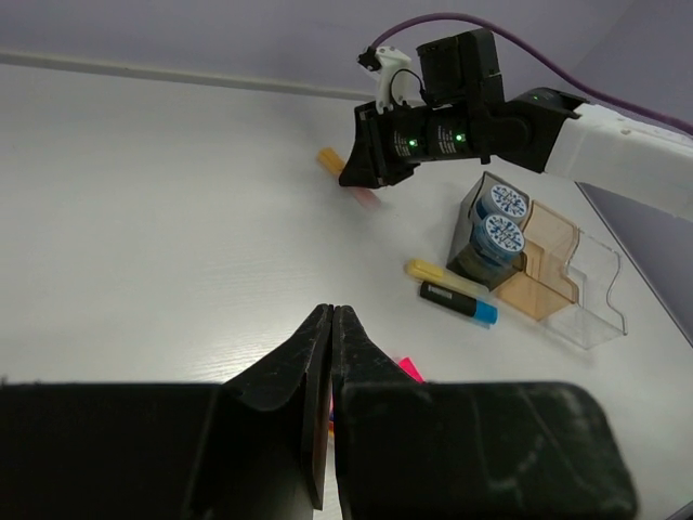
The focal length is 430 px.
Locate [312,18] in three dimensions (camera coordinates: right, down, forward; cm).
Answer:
(-5.4, -35.8, 60.9)

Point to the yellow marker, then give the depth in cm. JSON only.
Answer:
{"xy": [442, 277], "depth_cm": 53.9}

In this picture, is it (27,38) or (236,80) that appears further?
(236,80)

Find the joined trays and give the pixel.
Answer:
(547, 276)

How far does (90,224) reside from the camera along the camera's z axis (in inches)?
16.53

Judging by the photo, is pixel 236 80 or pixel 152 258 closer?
pixel 152 258

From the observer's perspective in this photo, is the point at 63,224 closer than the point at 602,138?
No

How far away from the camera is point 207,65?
0.62 m

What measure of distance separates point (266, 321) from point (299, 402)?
379mm

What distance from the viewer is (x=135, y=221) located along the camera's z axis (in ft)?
1.44

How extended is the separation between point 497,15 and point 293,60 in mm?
352

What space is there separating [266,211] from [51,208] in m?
0.22

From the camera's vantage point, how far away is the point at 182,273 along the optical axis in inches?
16.86

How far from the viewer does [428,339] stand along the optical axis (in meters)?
0.50

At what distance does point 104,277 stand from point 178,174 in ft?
0.51

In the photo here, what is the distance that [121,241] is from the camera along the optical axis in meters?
0.42

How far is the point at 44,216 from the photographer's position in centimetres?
40.8

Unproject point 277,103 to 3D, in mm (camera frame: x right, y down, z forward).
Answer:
(-106, -242, 627)

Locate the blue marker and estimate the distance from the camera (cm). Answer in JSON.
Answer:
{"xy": [455, 299], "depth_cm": 52.6}

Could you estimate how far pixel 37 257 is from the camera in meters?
0.39
